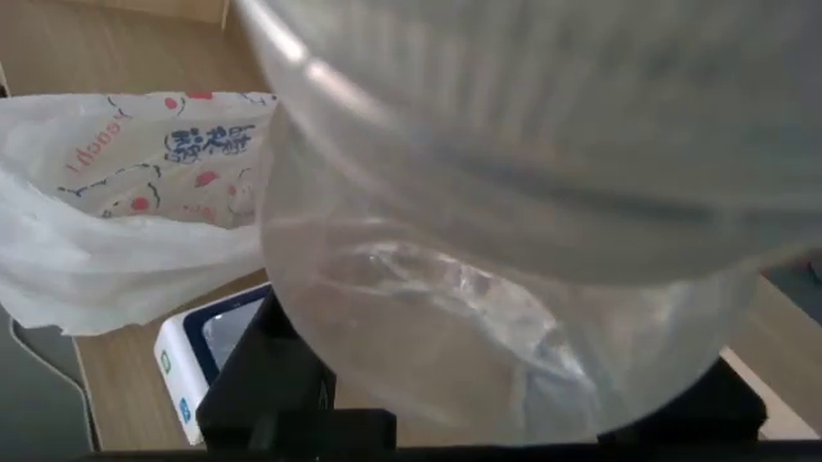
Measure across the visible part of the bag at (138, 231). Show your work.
Real size ≈ 21.2 cm
Edges: (138, 95), (138, 324)
Apparent size = 324 − 95 = 229 px
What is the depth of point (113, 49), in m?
0.649
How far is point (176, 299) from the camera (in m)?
0.383
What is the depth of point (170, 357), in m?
0.348
